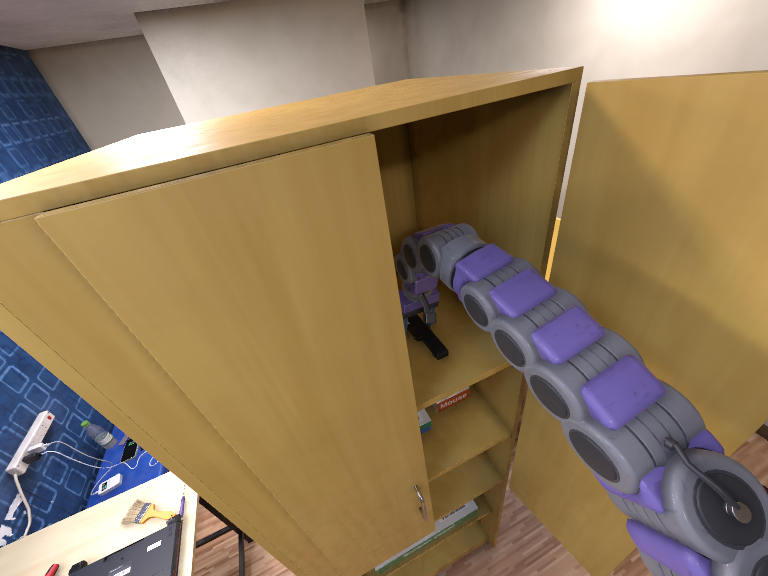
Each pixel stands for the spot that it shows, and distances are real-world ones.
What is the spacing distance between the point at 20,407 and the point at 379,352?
198.0cm

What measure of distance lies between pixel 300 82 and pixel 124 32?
1467 mm

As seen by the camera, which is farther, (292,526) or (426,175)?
(426,175)

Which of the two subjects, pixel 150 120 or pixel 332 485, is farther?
pixel 150 120

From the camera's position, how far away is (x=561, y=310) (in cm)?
37.0

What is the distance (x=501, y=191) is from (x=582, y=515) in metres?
0.825

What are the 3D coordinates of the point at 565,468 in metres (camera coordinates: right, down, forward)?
(0.442, 0.439, 0.754)

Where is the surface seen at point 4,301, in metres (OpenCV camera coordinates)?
(-0.345, 0.012, 0.281)

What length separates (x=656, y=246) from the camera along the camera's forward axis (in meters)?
0.397

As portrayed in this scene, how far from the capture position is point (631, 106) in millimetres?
358

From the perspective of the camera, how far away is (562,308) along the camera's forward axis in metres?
0.373

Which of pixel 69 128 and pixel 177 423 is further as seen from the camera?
pixel 69 128

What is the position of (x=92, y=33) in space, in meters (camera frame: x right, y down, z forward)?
(-2.243, -1.959, 2.384)

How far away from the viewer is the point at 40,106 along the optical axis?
2.423 m

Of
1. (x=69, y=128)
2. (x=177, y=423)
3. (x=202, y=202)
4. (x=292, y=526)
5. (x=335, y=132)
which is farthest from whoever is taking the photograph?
(x=69, y=128)

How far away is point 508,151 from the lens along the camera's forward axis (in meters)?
0.540

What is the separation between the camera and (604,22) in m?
1.733

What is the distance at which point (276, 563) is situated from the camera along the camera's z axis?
1.595 m

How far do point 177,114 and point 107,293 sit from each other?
3.715 metres

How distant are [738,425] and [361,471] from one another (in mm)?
595

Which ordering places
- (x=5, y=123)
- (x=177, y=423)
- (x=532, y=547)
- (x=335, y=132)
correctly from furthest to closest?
(x=5, y=123), (x=532, y=547), (x=177, y=423), (x=335, y=132)

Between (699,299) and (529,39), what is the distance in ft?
8.491

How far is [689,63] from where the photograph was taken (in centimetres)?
147.8
